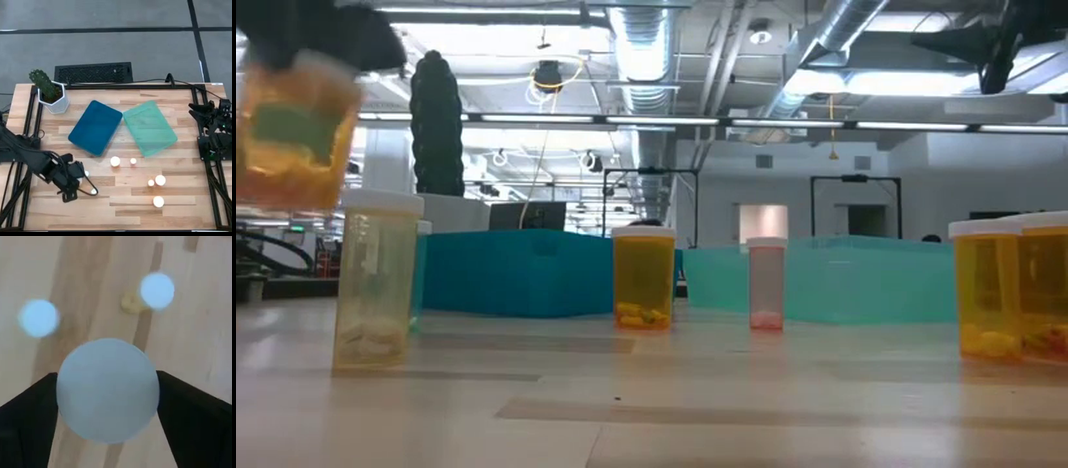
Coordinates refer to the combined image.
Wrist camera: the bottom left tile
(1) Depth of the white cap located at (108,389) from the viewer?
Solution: Looking through the camera, the white cap located at (108,389) is about 95 millimetres away.
